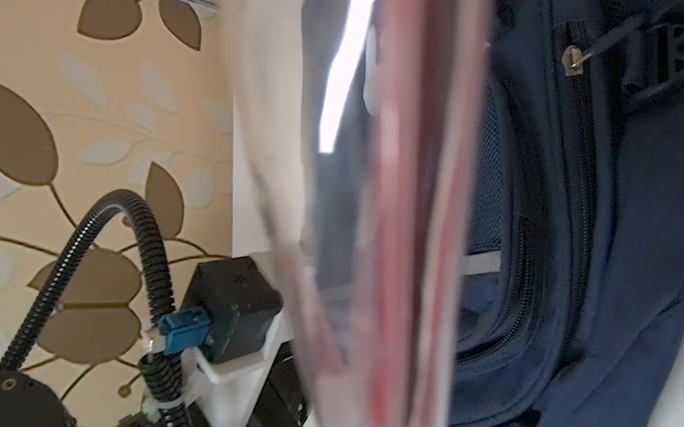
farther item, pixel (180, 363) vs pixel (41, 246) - Pixel (41, 246)
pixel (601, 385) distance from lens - 24 cm
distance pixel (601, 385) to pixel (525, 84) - 14 cm
